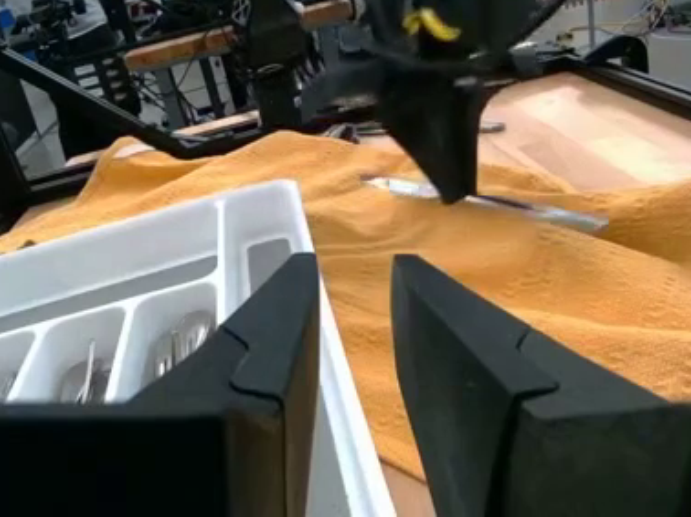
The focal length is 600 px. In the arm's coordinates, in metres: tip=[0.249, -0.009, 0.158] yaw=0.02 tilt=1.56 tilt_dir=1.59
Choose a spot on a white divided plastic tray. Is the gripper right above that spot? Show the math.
White divided plastic tray: at (105, 285)
Spot straight below the gripper: below the image
Offset right in the image ≈ -0.214 m
Offset up in the image ≈ 0.340 m
Image right, in the arm's axes = (cos(yaw), sin(yaw)) = (cos(0.02), sin(0.02)) = (1.000, 0.020)
Image up, in the arm's axes = (-sin(yaw), cos(yaw)) = (-0.020, 1.000)
Move = offset right × image right + offset up × image up = -0.214 × (1.000, 0.020) + 0.340 × (-0.020, 1.000) = (-0.221, 0.336) m
Target = tip + move = (0.249, -0.009) + (-0.221, 0.336) = (0.028, 0.327) m
Distance to move = √((-0.221)² + 0.336²) = 0.402 m
Lined up (within 0.02 m)? 0.402 ≥ 0.02, so no
